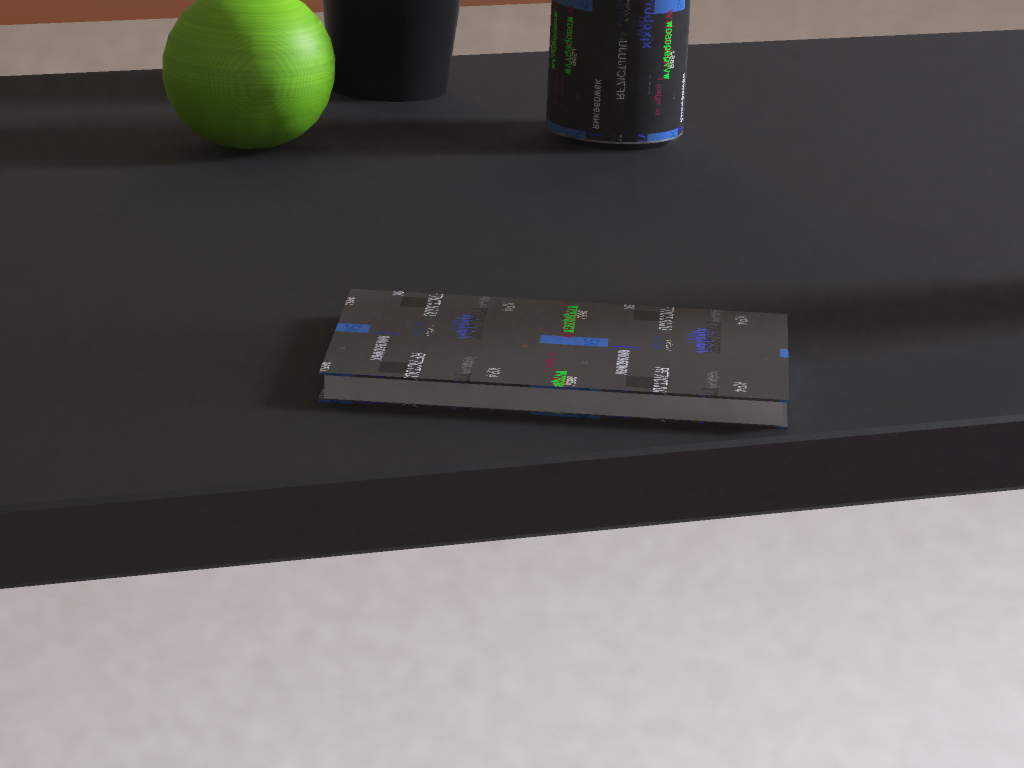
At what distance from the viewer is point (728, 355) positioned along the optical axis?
150.0cm

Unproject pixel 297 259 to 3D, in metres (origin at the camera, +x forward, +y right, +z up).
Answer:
(1.652, -0.090, 0.052)

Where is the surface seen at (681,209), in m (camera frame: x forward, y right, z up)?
(1.763, 0.076, 0.078)

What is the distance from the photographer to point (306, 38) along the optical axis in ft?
5.93

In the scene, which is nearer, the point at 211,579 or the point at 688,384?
the point at 688,384

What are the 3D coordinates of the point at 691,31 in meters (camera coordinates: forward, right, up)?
(6.624, 0.302, 0.592)

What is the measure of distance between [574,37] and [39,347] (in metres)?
0.43

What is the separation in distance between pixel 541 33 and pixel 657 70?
471.6cm

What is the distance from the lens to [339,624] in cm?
380.6

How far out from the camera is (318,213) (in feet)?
5.67

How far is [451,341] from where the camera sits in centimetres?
150.2

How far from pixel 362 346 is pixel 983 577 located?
259.5cm

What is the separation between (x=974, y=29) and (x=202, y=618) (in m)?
3.24

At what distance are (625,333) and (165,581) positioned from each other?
242.0 cm

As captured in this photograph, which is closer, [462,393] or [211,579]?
[462,393]

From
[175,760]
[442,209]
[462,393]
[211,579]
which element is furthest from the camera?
[211,579]

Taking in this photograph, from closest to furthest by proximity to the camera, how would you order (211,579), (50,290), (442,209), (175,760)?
(50,290) < (442,209) < (175,760) < (211,579)

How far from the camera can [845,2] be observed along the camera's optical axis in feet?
22.73

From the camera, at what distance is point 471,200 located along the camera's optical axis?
1762 millimetres

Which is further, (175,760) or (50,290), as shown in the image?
(175,760)

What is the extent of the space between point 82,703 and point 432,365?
2.16 m

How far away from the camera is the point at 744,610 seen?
389.4 centimetres

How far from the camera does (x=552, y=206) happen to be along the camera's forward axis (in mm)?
1758
